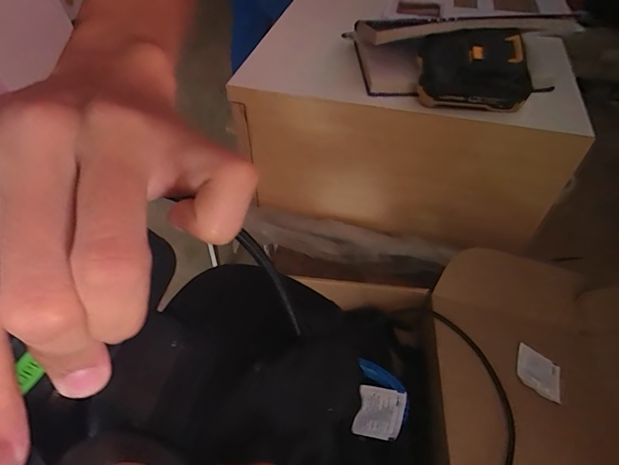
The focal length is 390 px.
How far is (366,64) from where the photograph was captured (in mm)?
486

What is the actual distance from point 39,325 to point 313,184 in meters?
0.47

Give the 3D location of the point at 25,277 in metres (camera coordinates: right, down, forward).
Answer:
(-0.070, 0.011, 0.097)

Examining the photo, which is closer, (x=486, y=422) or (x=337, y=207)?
(x=486, y=422)

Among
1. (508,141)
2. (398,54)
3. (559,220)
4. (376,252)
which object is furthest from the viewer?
(559,220)

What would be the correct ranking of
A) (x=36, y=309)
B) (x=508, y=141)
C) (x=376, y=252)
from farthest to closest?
(x=376, y=252)
(x=508, y=141)
(x=36, y=309)

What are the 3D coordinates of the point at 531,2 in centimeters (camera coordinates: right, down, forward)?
(38.7, -40.0, 68.2)

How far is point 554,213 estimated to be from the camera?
0.64 metres

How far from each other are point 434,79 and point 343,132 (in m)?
0.12

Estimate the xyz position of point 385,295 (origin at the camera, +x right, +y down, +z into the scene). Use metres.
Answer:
(0.088, 0.073, 0.455)

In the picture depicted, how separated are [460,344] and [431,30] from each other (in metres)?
0.34

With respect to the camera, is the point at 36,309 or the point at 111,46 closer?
the point at 36,309

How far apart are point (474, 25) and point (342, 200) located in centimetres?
25.7

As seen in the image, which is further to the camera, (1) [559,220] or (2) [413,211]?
(1) [559,220]

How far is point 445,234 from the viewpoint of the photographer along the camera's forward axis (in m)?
0.54

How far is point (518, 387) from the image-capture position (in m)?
0.41

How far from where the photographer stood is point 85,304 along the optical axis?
103 millimetres

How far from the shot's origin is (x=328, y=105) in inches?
17.97

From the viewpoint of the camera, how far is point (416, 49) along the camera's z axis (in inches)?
17.50

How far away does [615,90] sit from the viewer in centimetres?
83.9

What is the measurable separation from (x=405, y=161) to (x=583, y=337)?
0.30 meters

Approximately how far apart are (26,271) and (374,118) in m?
0.40

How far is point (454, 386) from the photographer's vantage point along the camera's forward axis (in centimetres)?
39.0
